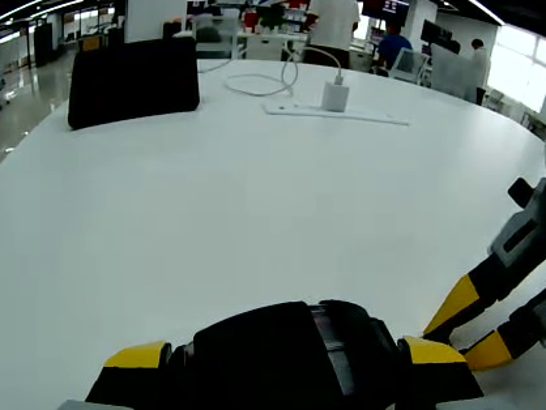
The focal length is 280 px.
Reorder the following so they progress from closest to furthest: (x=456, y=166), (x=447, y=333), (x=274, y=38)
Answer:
(x=447, y=333), (x=456, y=166), (x=274, y=38)

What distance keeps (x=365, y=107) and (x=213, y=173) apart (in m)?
0.42

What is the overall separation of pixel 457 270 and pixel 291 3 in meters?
6.40

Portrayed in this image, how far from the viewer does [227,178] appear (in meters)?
0.28

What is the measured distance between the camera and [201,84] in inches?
22.59

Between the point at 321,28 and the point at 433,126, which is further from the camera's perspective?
the point at 321,28

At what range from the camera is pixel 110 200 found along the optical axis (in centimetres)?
23.3

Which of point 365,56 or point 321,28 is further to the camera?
point 365,56

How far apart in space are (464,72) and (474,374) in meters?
1.78

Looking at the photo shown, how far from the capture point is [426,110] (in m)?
0.69

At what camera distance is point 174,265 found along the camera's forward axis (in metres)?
0.19

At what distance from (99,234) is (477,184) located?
488 mm

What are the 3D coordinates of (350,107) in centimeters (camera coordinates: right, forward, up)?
(15.7, 53.5, 20.2)

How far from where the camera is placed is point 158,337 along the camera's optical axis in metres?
0.14

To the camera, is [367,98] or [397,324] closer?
[397,324]

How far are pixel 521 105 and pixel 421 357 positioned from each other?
237.09 inches

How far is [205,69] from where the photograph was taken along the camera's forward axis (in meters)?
0.70

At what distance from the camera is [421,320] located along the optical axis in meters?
0.16

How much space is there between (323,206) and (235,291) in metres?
0.12

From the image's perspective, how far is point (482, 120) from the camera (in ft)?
2.68

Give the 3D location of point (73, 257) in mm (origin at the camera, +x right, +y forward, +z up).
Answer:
(-157, 174, -40)

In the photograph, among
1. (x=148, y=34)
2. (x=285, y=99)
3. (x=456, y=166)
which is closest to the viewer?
(x=456, y=166)

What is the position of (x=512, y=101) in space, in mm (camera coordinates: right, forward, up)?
(4565, 3594, 2078)
